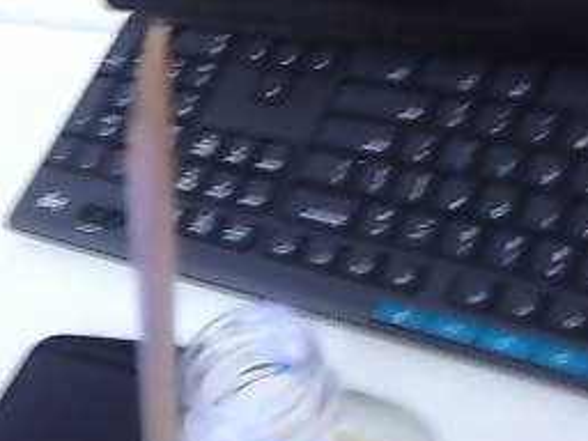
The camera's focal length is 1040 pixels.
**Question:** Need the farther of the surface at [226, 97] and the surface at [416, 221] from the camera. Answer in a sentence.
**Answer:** The surface at [226, 97] is deeper.

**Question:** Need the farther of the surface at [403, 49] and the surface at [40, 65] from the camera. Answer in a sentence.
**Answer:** The surface at [40, 65] is deeper.

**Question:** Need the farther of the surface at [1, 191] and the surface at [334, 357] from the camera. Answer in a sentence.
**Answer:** The surface at [1, 191] is deeper.

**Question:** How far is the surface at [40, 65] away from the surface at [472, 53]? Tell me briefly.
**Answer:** Around 311 mm.

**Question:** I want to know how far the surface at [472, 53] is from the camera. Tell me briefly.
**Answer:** Approximately 469 mm.

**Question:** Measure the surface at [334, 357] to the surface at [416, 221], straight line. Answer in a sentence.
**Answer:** They're about 66 mm apart.

